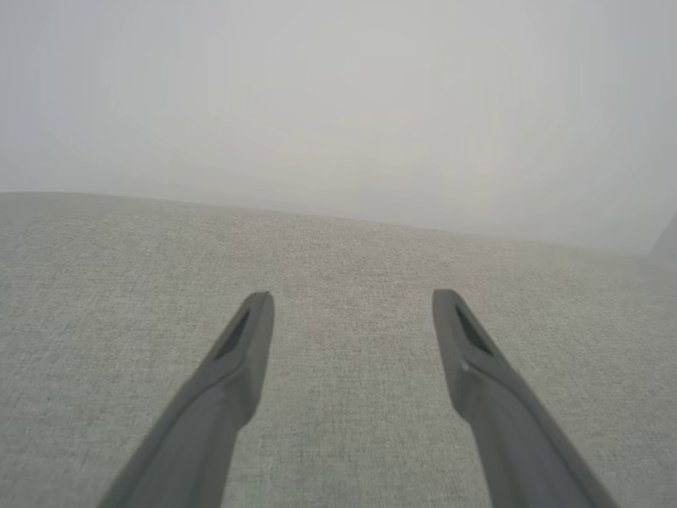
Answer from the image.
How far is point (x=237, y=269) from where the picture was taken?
281 millimeters
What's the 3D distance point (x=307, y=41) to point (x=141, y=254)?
336 millimeters
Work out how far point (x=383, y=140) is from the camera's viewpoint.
553 millimeters
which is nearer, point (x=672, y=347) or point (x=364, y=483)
point (x=364, y=483)
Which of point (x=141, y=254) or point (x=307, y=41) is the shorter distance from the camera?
point (x=141, y=254)
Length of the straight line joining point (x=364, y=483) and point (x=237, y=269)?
160 millimeters
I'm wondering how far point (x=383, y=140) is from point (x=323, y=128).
84 millimeters
